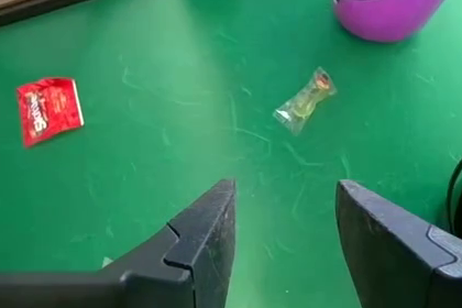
- To shove the red packet near (48, 101) toward the middle of the image, which side of it do you press on, left or right?
Options: left | right
- left
- Suppose the image is mirrored across its vertical midline. Is the red packet near (48, 101) then left or right of centre?
Options: left | right
- right
